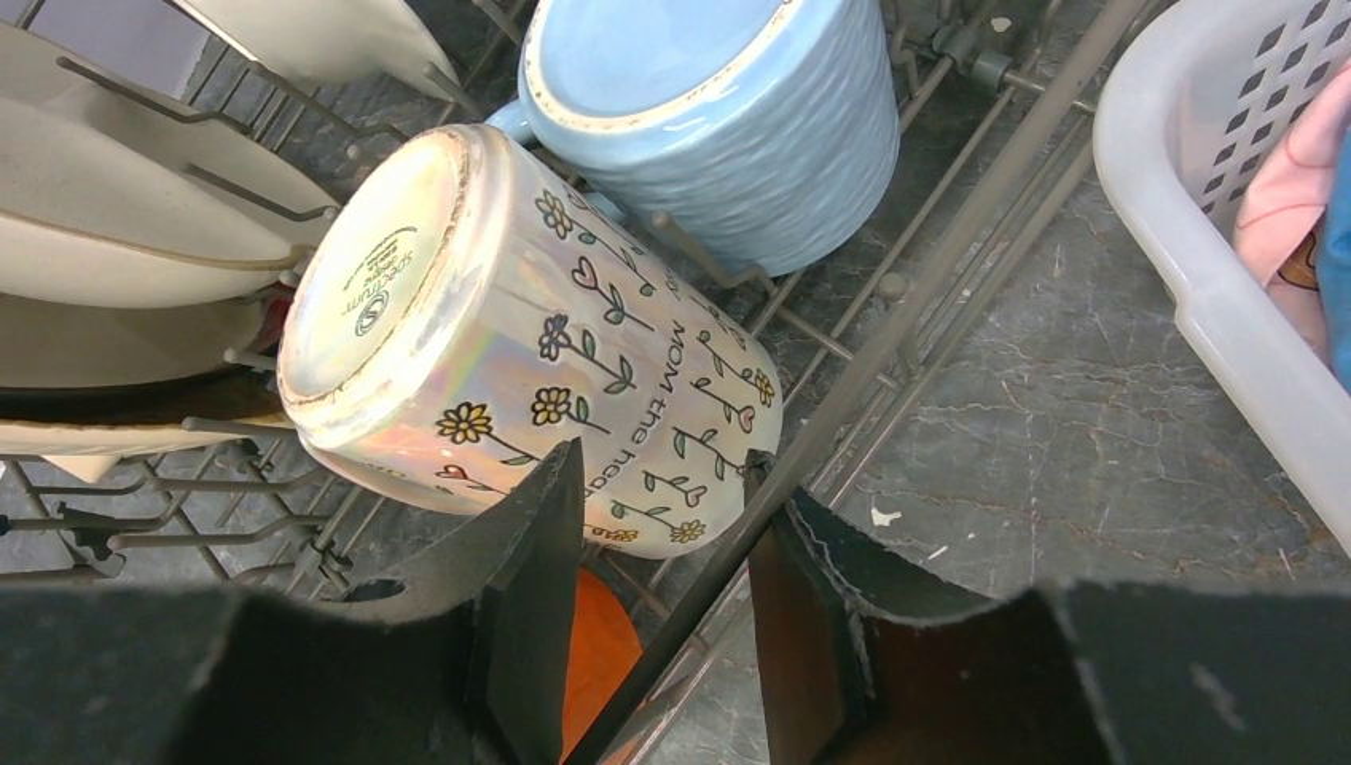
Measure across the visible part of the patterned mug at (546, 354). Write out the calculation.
Actual size ≈ 8.7 cm
Endpoints: (427, 508), (634, 242)
Size in pixels = √((634 - 427)² + (508 - 242)²) = 337 px
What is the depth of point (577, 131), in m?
0.191
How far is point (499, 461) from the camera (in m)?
0.162
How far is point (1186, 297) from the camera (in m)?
0.151
